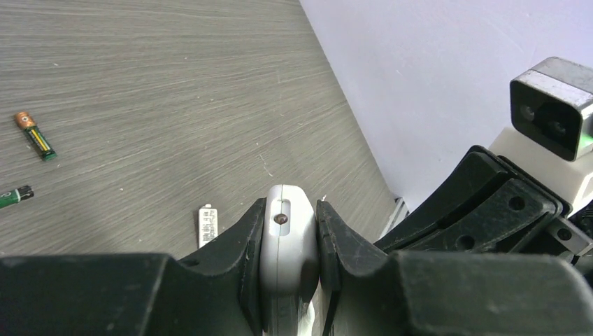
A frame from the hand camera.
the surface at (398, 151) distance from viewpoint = 30.0 inches.
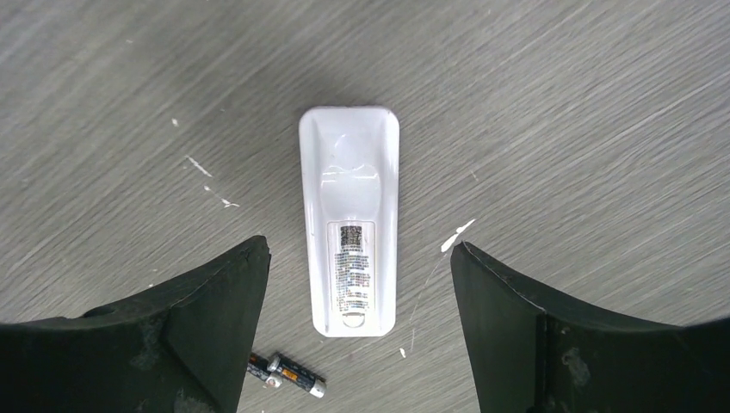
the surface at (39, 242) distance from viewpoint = 8.5 inches.
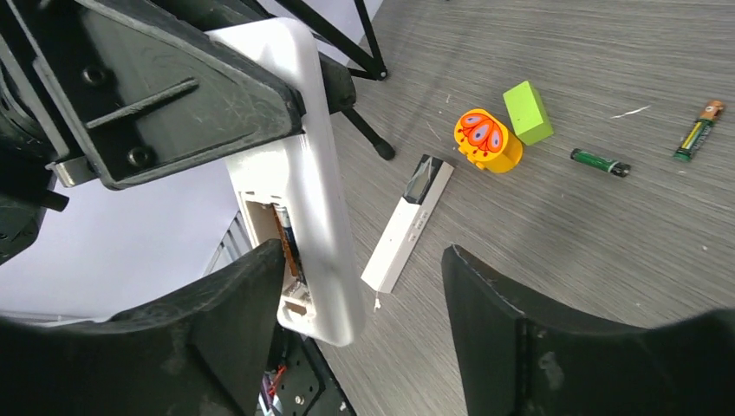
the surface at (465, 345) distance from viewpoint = 4.5 inches.
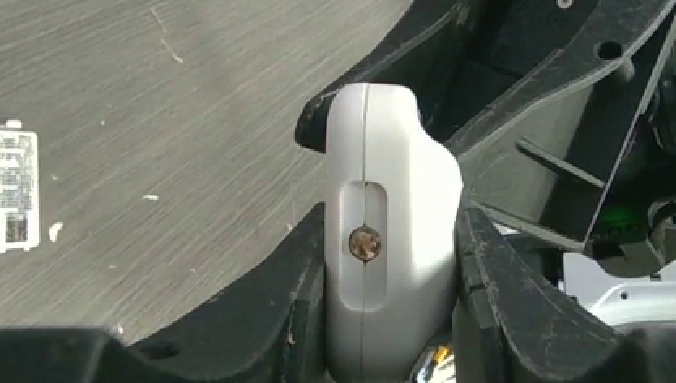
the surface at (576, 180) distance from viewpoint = 8.9 inches.
